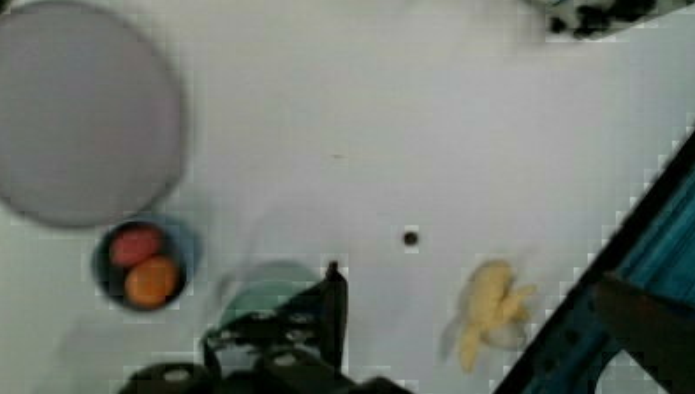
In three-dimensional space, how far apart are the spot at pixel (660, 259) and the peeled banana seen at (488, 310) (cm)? Roughly 17.3 centimeters
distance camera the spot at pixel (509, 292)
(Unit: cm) Roughly 52.4 centimeters
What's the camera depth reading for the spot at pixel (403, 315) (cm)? Roughly 52.3 centimeters
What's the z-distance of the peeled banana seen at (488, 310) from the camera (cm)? Roughly 51.9 centimeters
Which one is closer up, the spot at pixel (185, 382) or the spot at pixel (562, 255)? The spot at pixel (185, 382)
